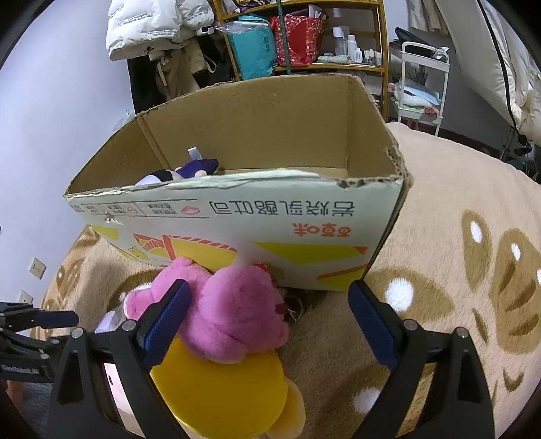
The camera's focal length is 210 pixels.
yellow plush (x, y): 222,391
distance the spot at 219,65 to the cardboard box at 270,216 (inches): 45.4
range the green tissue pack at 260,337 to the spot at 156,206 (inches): no green tissue pack visible
